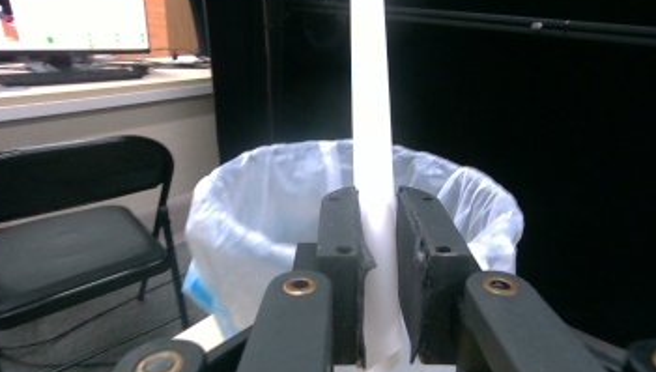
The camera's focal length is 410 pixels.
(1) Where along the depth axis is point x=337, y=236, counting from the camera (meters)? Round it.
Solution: Approx. 0.08 meters
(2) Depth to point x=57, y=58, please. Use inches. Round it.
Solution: Approx. 61 inches
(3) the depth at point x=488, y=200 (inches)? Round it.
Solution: Approx. 13 inches
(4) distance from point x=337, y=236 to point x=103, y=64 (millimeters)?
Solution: Approx. 1862 millimeters
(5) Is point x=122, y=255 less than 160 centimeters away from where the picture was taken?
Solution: Yes
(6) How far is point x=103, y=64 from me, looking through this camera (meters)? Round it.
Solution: Approx. 1.64 meters
